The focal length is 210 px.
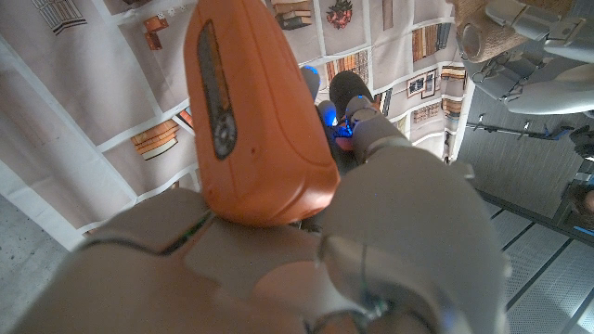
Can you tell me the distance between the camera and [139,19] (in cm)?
45.7

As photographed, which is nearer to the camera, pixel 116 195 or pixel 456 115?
pixel 116 195

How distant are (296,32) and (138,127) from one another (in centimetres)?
49.3

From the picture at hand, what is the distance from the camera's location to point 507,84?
0.836 ft

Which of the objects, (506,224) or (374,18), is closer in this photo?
(374,18)

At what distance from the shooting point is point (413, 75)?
0.857 metres

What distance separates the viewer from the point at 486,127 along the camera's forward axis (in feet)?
5.745

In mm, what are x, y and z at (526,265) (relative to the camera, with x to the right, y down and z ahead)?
(1502, 563, 1373)

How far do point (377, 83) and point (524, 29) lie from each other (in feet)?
2.036

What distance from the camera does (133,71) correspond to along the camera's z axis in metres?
0.485

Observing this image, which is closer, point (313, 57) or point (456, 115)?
point (313, 57)

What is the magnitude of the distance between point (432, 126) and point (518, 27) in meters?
0.919

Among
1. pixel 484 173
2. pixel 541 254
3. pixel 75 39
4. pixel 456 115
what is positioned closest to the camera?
pixel 75 39

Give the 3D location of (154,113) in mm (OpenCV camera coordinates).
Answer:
(-370, -142, 523)

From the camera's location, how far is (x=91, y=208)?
0.544 metres

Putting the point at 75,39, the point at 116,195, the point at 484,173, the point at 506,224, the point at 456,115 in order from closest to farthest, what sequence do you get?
the point at 75,39, the point at 116,195, the point at 456,115, the point at 506,224, the point at 484,173

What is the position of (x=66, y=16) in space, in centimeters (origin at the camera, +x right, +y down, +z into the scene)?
(-46.4, -28.9, 40.9)

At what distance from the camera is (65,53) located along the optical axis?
427 millimetres

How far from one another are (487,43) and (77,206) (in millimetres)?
863

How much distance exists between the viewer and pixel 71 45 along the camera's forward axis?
426 mm

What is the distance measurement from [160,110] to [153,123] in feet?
0.123

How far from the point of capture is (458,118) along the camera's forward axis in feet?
3.407

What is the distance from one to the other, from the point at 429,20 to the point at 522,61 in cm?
73.3
